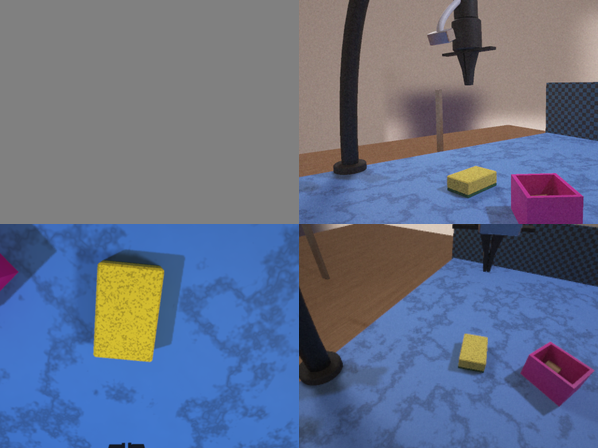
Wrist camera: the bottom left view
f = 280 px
From where this photo was taken, how far away is the sponge near <126, 310>? No need to be exact. Say it as you would aloud.
twenty-nine centimetres
Where along the depth axis is point <9, 251>, counting from the camera? No need to be exact. Say it as you would aloud.
thirty centimetres
How far is point <42, 332> from me, looking through this camera? No need to be exact. Say it as you would aloud.
thirty-three centimetres
Please identify which of point <178, 231> and point <223, 443> is nearest the camera.
point <178, 231>
How much is the distance from the sponge near <126, 310> to point <223, 443>? No need to be exact. Say it as you would aloud.
twenty-four centimetres
depth of point <240, 249>
No need to be exact. Say it as you would aloud.
thirty-one centimetres
At what distance from the camera does point <219, 418> appear? No need to be exact. Say it as you would aloud.
thirty-eight centimetres
Distance, point <178, 231> to point <149, 353>? No need to be exact. Say it as you would aloud.
thirteen centimetres
